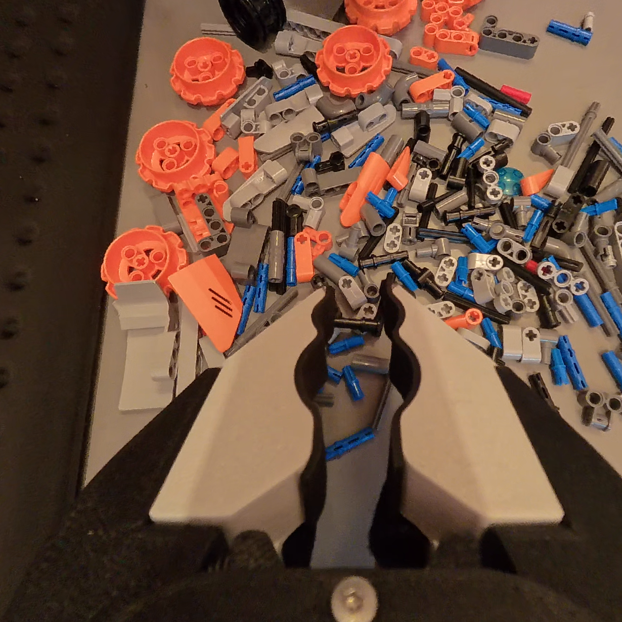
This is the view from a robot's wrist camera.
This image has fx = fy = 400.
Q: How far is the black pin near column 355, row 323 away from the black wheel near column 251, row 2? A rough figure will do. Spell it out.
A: one hundred seventy-six millimetres
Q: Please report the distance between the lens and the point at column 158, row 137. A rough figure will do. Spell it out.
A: two hundred twenty millimetres
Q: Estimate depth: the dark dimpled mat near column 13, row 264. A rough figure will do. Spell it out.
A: one hundred ninety-eight millimetres
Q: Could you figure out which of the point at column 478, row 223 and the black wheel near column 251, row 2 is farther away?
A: the black wheel near column 251, row 2
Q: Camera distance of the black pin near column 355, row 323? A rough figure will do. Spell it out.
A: one hundred seventy-three millimetres
